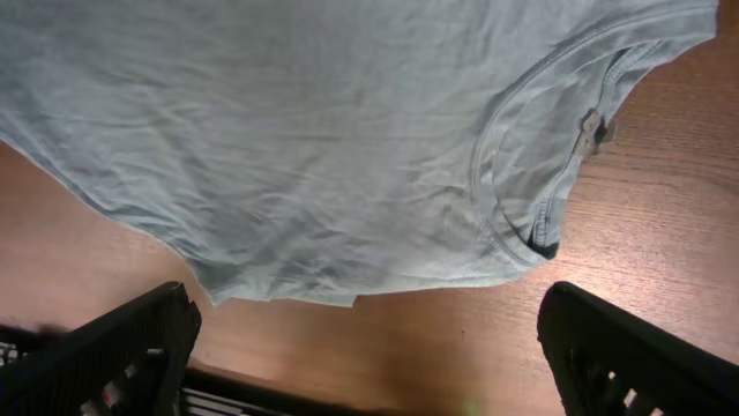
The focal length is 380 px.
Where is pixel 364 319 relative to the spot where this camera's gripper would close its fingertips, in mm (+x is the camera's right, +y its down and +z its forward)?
(-2, 78, 281)

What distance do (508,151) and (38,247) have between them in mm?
528

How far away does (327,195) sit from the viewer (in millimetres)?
325

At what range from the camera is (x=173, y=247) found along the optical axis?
383mm

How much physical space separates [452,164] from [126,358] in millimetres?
254

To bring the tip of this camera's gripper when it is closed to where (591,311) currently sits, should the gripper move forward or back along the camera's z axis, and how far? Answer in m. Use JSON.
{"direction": "back", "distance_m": 0.018}

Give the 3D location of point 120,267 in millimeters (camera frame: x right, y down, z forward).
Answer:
(-279, 69, 422)

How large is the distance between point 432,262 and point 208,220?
218 mm

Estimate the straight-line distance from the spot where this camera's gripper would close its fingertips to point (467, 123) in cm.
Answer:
21.8

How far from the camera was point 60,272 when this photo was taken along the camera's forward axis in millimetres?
449

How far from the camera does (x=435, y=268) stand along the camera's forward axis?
32.9 cm

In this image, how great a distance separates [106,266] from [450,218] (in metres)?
0.390

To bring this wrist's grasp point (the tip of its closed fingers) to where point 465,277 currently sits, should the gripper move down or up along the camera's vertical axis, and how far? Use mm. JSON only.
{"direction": "down", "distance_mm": 27}

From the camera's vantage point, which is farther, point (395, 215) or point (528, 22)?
point (395, 215)

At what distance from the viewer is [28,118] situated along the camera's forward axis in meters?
0.365

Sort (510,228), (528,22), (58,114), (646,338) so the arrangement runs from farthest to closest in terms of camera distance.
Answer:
1. (58,114)
2. (510,228)
3. (528,22)
4. (646,338)

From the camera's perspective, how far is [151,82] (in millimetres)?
319

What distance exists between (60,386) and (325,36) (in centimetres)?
26.4

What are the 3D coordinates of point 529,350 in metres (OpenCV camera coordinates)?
(0.153, 0.135, 0.349)

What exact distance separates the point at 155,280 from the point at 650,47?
0.490 m

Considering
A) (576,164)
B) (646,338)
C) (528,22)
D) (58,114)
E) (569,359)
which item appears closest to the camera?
(646,338)

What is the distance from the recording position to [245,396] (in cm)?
46.5

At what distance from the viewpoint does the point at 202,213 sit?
14.29 inches

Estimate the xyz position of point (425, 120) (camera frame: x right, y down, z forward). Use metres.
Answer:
(0.045, -0.064, 0.281)

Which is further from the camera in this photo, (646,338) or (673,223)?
(673,223)

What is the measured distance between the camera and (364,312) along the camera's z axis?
0.372 meters
